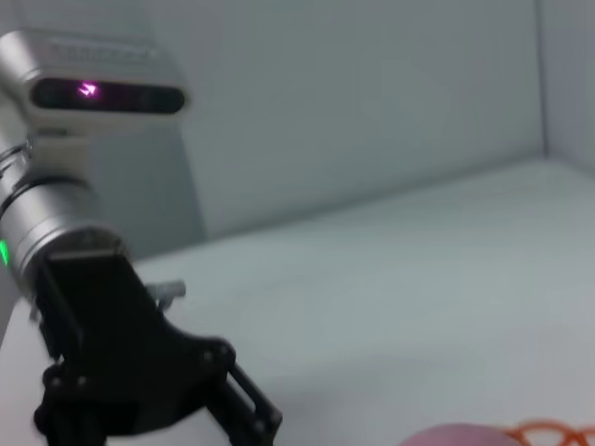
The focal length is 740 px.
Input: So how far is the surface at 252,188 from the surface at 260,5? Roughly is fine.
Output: Roughly 21 cm
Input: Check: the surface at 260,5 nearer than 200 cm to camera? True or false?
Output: True
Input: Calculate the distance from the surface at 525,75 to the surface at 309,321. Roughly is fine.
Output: Roughly 44 cm
